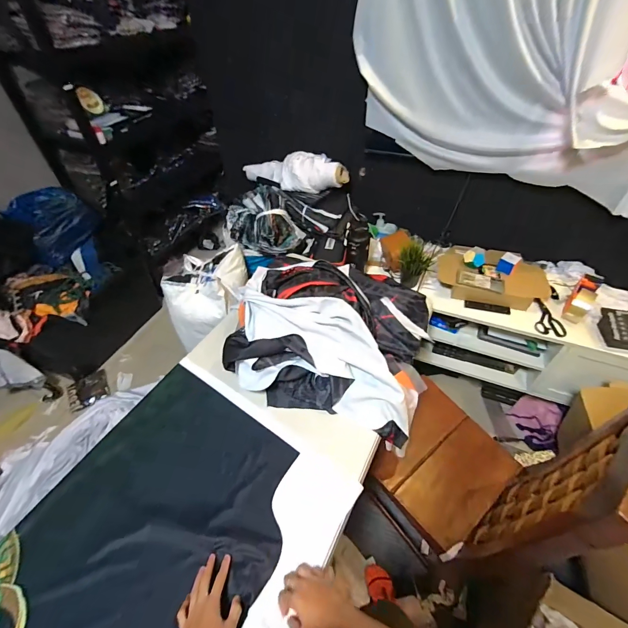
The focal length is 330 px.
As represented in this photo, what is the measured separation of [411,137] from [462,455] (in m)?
1.089

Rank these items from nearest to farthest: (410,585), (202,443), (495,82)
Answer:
(202,443)
(495,82)
(410,585)

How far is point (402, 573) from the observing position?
122.7 centimetres

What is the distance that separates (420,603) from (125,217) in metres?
2.281

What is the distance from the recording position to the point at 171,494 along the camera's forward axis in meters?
0.734

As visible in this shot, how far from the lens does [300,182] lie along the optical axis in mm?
1325

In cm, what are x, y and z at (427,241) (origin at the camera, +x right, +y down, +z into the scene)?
(49.0, -31.5, 138.2)

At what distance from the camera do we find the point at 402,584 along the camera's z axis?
47.85 inches

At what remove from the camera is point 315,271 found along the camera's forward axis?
0.967m

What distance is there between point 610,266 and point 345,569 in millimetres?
1451

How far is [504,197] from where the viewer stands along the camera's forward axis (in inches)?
44.84

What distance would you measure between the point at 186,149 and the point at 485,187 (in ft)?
6.622

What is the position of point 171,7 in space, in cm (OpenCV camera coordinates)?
(-81.2, -174.9, 180.0)

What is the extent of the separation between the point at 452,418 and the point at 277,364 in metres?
0.640

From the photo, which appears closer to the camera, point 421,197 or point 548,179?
point 548,179

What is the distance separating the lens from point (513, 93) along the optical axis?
0.936m

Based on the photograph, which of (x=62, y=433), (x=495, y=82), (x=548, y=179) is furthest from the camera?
(x=62, y=433)

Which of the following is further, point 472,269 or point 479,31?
point 472,269

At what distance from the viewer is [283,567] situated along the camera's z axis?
643mm

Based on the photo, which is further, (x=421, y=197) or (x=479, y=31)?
(x=421, y=197)

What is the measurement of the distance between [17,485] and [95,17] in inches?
86.75

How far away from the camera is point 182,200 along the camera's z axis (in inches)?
84.91

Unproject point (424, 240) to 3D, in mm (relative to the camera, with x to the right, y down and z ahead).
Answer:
(475, -322, 1385)
